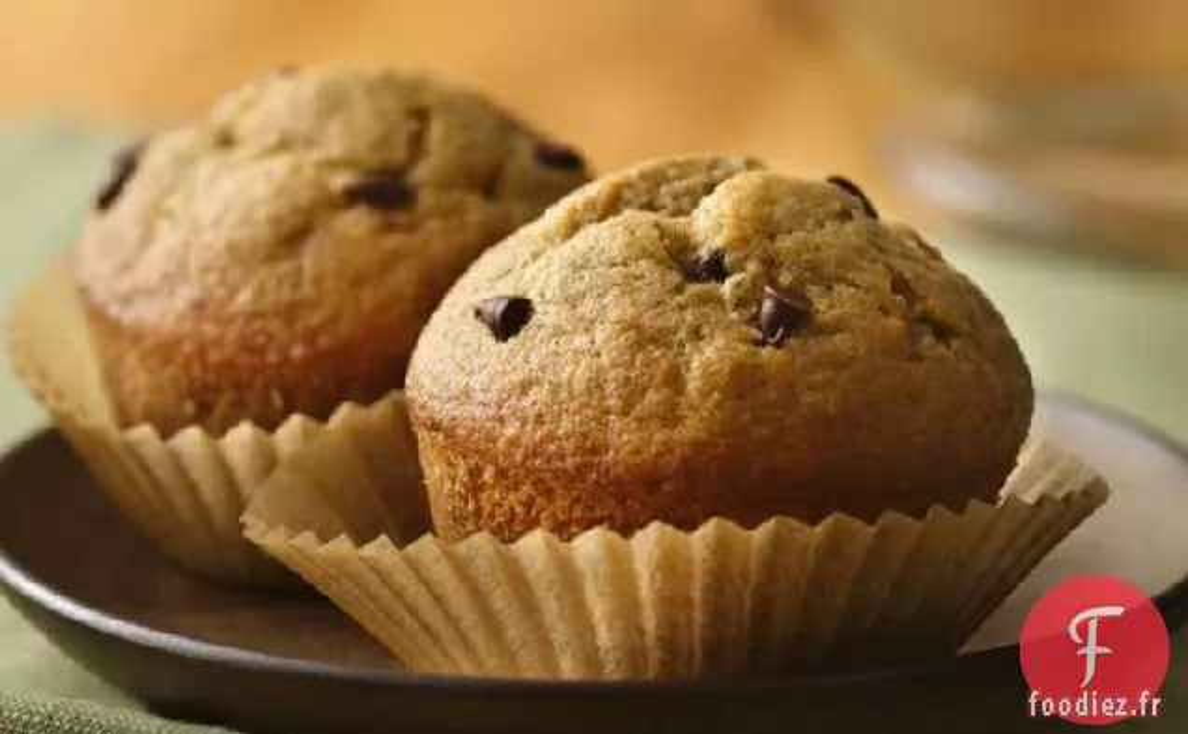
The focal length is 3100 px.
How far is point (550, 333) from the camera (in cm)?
33.8
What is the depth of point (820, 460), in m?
0.325
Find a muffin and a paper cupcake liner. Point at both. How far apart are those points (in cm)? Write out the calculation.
Muffin: at (693, 449), depth ≈ 32.5 cm
Paper cupcake liner: at (678, 585), depth ≈ 32.3 cm
Difference in the image plane ≈ 1.4 cm
Depth difference = 32.5 − 32.3 = 0.2 cm
Straight-line distance = √(difference in the image plane² + depth difference²) = √(1.4² + 0.2²) = 1.4 cm
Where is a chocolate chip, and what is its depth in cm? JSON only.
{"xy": [381, 191], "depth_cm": 39.3}
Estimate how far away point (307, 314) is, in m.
0.385
